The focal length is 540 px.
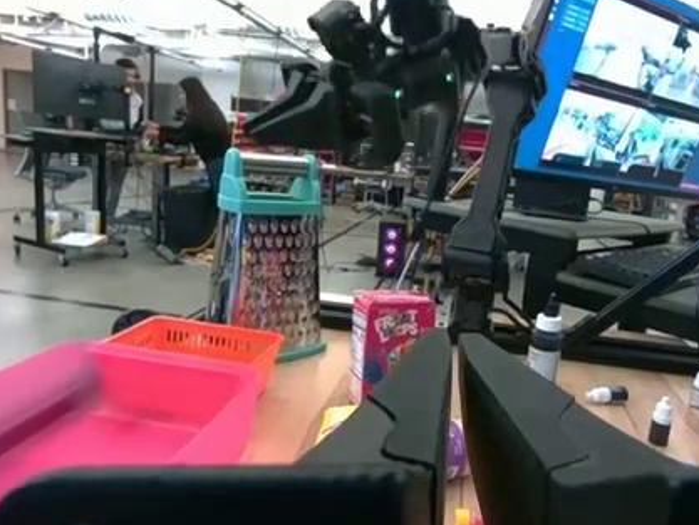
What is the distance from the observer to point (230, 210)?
24.49 inches

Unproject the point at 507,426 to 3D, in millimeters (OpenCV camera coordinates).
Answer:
(21, 22, 72)

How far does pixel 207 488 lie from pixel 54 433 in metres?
0.502

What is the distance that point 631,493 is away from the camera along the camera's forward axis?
41 mm

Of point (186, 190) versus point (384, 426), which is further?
point (186, 190)

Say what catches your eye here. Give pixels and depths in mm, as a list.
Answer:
- metal grater (267, 254): 640 mm

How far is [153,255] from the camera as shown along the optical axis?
3545 mm

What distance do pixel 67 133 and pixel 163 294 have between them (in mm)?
1312

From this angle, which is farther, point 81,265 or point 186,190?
point 186,190

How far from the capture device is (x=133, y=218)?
382.6 cm

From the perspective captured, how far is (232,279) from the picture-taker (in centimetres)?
63.2

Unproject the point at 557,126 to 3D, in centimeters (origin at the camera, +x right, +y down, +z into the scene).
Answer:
(31.5, -20.6, 79.1)

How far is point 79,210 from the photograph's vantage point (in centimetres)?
366.9

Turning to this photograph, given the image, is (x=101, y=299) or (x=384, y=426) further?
(x=101, y=299)

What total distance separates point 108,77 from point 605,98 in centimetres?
347.8

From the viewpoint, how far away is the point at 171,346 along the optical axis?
0.593 metres

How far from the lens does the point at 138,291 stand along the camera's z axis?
9.724ft

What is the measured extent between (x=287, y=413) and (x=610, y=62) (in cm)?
68.8
